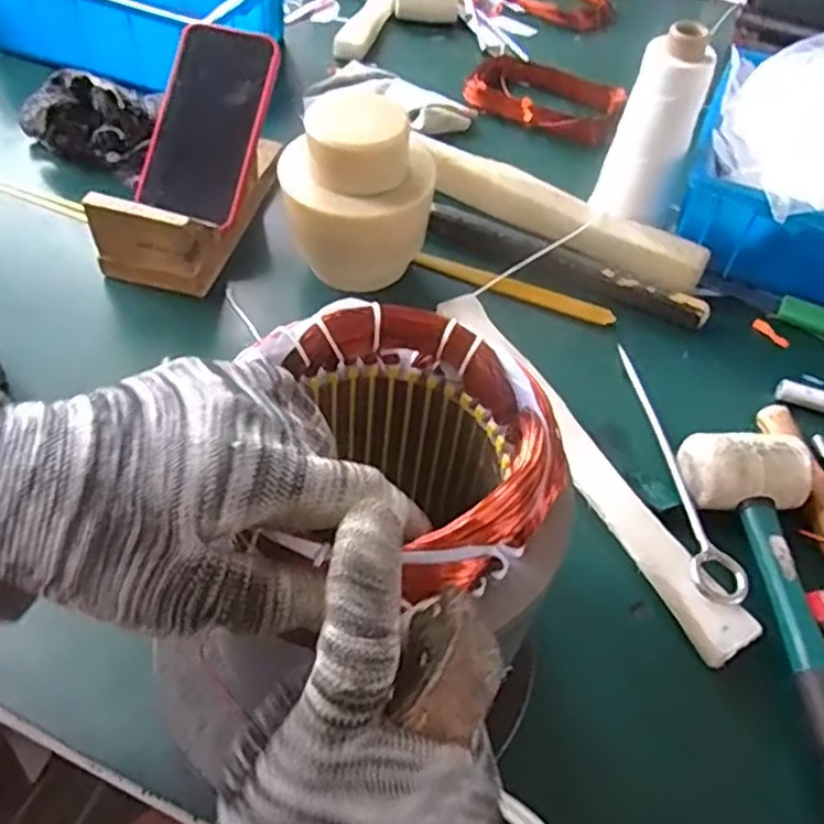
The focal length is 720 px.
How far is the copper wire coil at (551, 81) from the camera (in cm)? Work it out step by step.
Edge pixels: (467, 77), (618, 121)
Actual size ≈ 16.9 cm
Size in pixels = √((618 - 467)² + (121 - 77)²) = 157 px
Distance from the camera = focal length · actual size / size in pixels = 720 · 16.9 / 157 = 77.5 cm
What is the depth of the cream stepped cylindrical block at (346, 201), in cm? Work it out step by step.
Edge pixels: (358, 85), (358, 293)
Actual size ≈ 15.1 cm
Size in pixels = 293 - 85 = 208 px
Distance from the camera = focal length · actual size / size in pixels = 720 · 15.1 / 208 = 52.3 cm
